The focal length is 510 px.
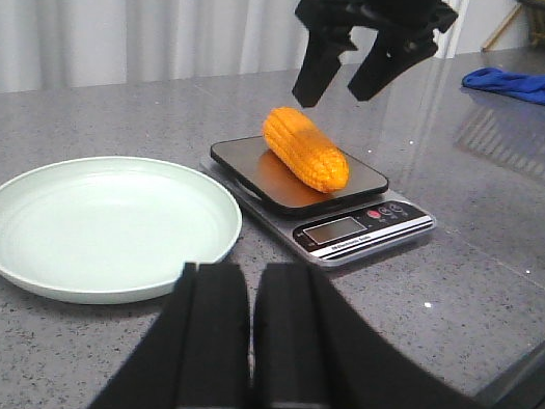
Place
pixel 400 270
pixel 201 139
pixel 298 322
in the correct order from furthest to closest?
1. pixel 201 139
2. pixel 400 270
3. pixel 298 322

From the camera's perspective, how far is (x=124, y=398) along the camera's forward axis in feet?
0.23

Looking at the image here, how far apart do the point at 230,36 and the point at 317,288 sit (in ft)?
2.56

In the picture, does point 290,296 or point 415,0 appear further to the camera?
point 415,0

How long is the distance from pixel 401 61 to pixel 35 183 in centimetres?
31.9

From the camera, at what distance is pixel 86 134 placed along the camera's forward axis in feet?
1.91

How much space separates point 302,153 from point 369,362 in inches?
15.12

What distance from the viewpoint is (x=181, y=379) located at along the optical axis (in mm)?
78

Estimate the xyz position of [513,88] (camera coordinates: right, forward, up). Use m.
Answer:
(0.436, 0.938, 0.210)

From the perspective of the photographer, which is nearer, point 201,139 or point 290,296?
point 290,296

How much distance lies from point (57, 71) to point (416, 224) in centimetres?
54.3

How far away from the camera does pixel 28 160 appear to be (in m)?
0.51

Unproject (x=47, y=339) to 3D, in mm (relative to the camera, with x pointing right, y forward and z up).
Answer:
(-137, 311, -82)

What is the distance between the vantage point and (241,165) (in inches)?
19.36

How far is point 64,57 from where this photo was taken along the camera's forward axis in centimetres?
70.3

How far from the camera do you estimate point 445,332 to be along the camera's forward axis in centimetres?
36.1

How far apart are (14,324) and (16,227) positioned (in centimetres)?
10.2

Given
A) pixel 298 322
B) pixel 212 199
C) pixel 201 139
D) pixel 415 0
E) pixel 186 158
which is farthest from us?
pixel 201 139

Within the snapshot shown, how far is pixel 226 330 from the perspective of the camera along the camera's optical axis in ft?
0.29

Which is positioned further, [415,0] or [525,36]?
[525,36]

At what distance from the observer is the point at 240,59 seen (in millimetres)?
845

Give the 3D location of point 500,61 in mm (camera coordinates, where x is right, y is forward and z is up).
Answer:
(522, 1180, 327)

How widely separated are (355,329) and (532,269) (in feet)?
1.36
